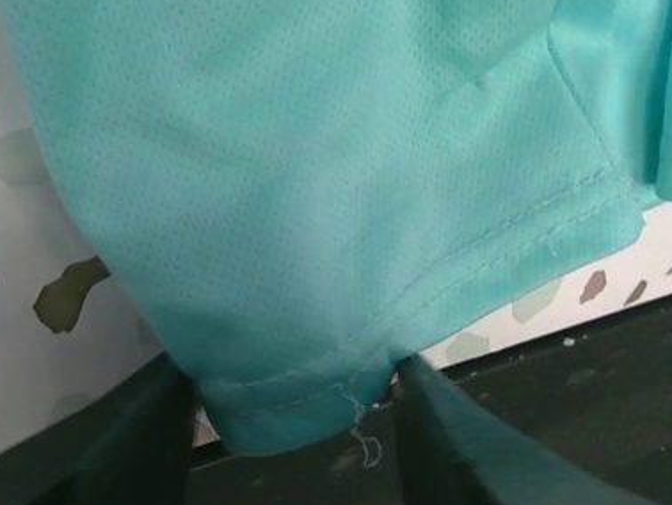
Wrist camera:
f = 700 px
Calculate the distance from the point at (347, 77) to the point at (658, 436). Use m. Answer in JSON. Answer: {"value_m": 0.196}
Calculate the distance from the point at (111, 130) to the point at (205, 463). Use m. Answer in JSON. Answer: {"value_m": 0.088}
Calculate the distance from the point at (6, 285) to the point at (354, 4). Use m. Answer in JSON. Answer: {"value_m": 0.080}
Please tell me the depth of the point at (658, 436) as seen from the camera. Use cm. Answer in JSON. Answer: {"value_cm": 24.9}
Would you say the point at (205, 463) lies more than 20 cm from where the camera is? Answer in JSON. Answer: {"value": false}
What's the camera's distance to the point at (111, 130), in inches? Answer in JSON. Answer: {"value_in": 4.2}
